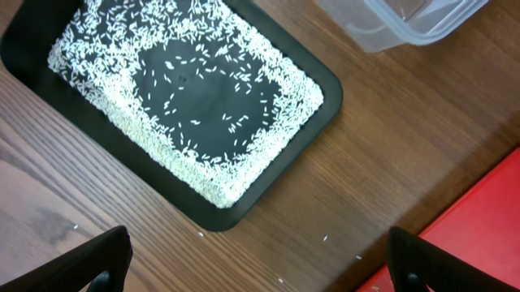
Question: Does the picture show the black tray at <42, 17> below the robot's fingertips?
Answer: no

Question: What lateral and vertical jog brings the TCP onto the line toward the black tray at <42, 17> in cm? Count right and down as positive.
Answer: [-20.6, -7.3]

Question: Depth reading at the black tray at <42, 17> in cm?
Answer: 24.8

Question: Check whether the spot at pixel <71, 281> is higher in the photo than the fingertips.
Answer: no

